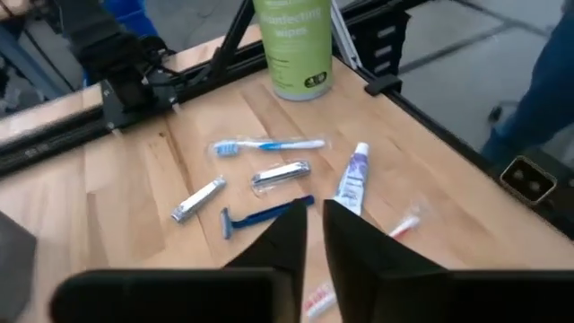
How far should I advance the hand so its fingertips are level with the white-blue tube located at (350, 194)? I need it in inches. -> Around 9 inches forward.
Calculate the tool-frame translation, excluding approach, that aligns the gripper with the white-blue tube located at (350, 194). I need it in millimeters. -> The gripper should go 63 millimeters to the right and 99 millimeters down.
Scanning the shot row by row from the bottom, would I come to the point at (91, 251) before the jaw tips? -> Yes.
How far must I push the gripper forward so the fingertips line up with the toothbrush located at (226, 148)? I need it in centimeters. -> 31 centimeters from the fingertips.
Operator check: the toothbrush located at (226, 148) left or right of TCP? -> Going by the photo, left.
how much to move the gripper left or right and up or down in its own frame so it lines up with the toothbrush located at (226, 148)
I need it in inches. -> The in-plane displacement from the gripper axis to the toothbrush located at (226, 148) amounts to 4 inches to the left and 3 inches down.
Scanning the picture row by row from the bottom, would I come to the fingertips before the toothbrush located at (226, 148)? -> Yes.
